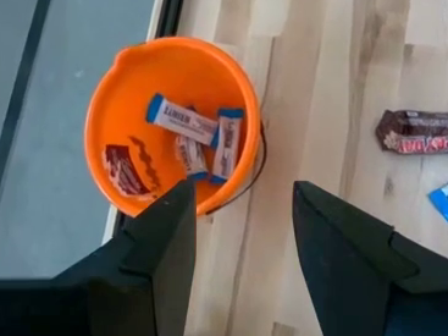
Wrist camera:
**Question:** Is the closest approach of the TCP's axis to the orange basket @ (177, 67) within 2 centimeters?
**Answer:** No

